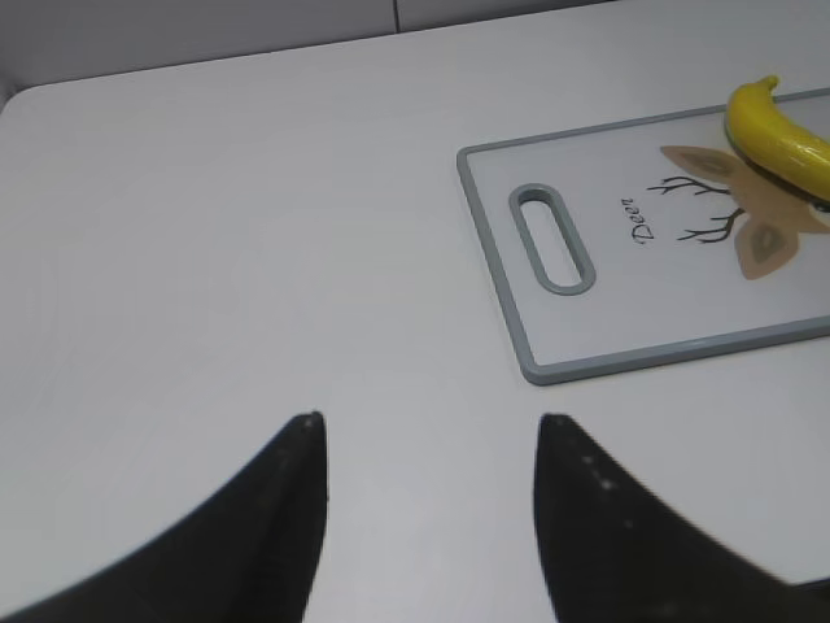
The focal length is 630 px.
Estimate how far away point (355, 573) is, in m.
0.327
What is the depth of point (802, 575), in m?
0.312
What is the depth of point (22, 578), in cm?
33.7
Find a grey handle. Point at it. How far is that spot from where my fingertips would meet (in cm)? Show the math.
Where the fingertips would meet: pixel (430, 464), depth ≈ 12.0 cm
Grey handle: pixel (525, 194), depth ≈ 48.7 cm
Forward = object depth - fingertip depth = 48.7 - 12.0 = 36.7 cm
Right of the fingertips ≈ 8.0 cm
Down from the fingertips ≈ -10.8 cm
Total distance = sqrt(forward^2 + right^2 + down^2) = sqrt(36.7^2 + 8.0^2 + (-10.8)^2) = 39.1 cm
